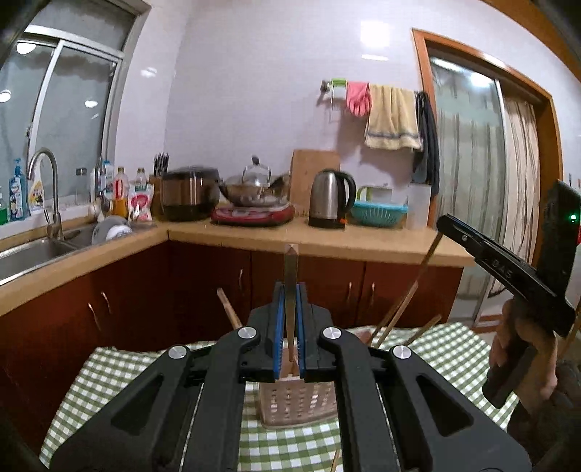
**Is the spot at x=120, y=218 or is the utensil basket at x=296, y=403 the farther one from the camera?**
the spot at x=120, y=218

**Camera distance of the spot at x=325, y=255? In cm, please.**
about 66.2cm

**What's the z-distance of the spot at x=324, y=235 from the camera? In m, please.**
about 0.769m

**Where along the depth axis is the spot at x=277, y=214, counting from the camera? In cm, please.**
about 87.3cm

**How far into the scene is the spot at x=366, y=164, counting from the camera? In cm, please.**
about 111.1cm

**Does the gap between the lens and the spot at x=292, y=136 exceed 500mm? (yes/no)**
yes

